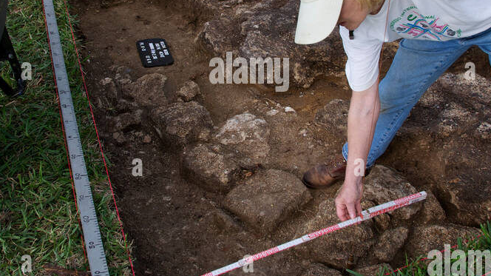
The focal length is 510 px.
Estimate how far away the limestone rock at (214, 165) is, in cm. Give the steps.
Edge pixels: (181, 156), (236, 178)
True span ~ 33.6 cm
Span in the image = sqrt((236 - 181)**2 + (178 - 156)**2) = 59 px
Depth = focal length * true span / span in the image = 510 * 33.6 / 59 = 290.4 cm
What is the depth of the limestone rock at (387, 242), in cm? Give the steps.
Edge pixels: (401, 225), (377, 261)
True span ~ 20.4 cm
Span in the image = sqrt((401 - 377)**2 + (261 - 225)**2) = 43 px
Depth = focal length * true span / span in the image = 510 * 20.4 / 43 = 242.0 cm
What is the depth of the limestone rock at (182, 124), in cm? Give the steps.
Edge pixels: (153, 123), (212, 123)
True span ~ 37.2 cm
Span in the image = 212 - 153 = 59 px
Depth = focal length * true span / span in the image = 510 * 37.2 / 59 = 321.6 cm
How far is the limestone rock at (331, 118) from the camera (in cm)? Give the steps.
Edge pixels: (336, 99), (337, 136)
True span ~ 23.4 cm
Span in the image = sqrt((337 - 336)**2 + (136 - 99)**2) = 37 px
Depth = focal length * true span / span in the image = 510 * 23.4 / 37 = 322.5 cm
